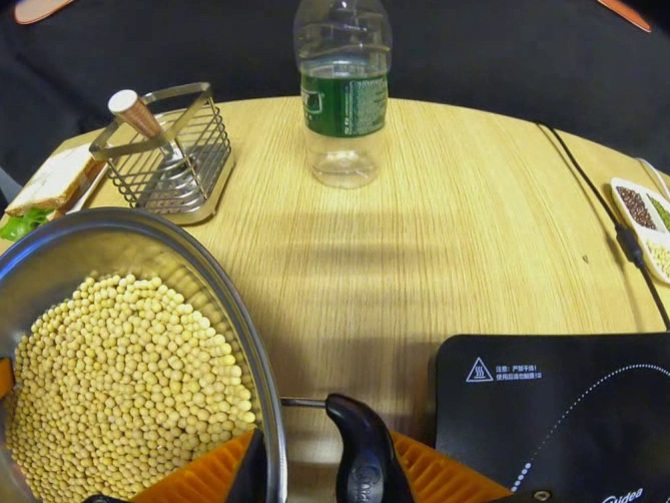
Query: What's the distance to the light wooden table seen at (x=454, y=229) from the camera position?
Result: ~231 mm
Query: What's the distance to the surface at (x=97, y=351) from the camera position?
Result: ~152 mm
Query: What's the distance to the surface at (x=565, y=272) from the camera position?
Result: ~209 mm
